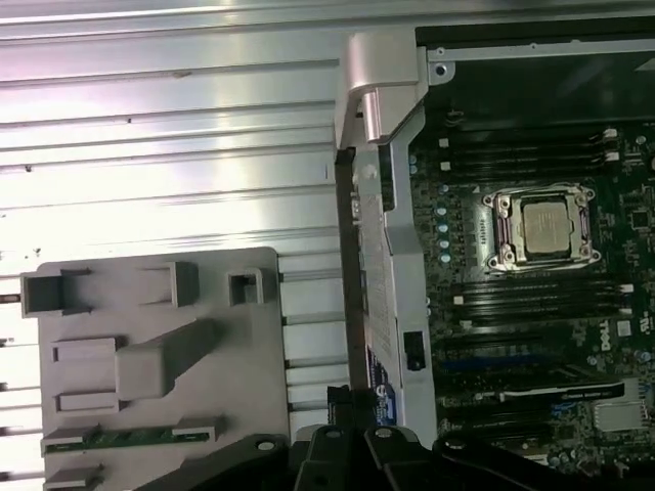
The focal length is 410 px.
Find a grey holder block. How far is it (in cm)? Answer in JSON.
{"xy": [155, 308], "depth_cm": 36.0}
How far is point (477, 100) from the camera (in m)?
0.291
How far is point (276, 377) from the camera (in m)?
0.362
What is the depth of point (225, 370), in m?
0.361
